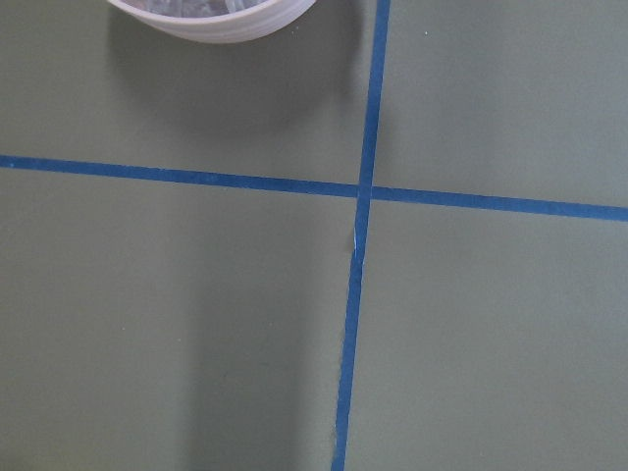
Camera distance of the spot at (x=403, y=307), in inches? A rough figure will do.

13 inches

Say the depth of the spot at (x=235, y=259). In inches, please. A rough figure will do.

14 inches

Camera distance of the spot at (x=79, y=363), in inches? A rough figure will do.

14 inches

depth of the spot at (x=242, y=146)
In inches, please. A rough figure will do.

14 inches

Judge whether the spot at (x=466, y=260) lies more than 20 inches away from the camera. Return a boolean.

false

